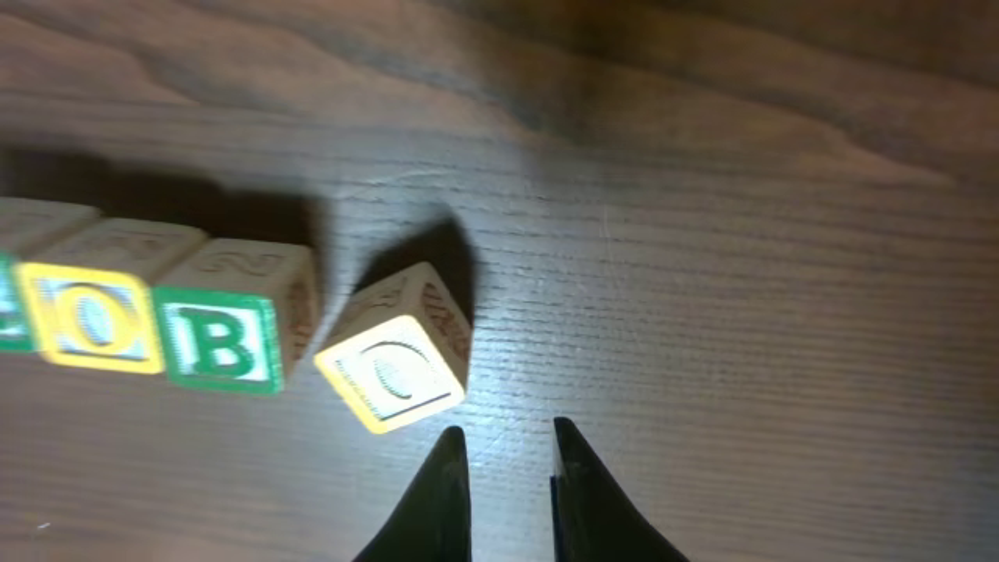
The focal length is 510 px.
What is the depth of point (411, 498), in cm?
6.7
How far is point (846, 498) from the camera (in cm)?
18.5
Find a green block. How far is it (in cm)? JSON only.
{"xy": [216, 322], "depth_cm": 12.3}
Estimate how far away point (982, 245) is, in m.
0.140
